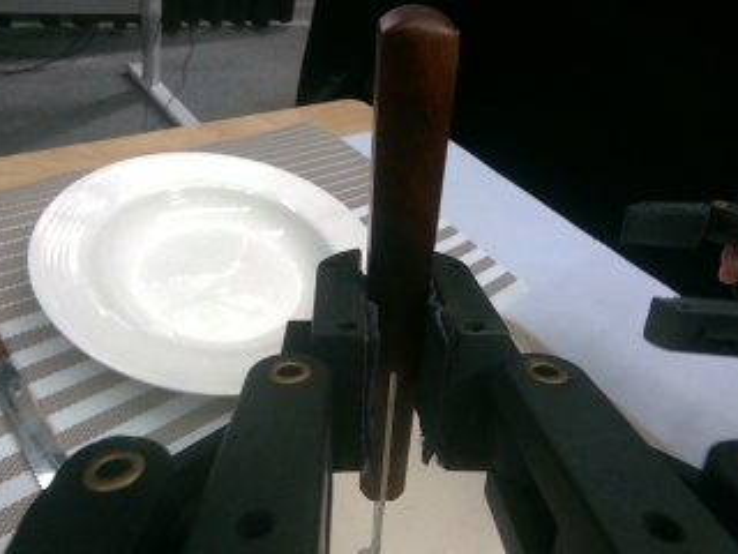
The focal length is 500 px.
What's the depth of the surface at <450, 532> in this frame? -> About 25.8 centimetres
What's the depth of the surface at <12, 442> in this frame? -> About 22.4 centimetres
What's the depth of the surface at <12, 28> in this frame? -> About 172.3 centimetres
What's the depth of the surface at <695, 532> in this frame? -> About 4.7 centimetres
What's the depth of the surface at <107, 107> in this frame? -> About 155.5 centimetres
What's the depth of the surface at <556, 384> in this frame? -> About 7.0 centimetres
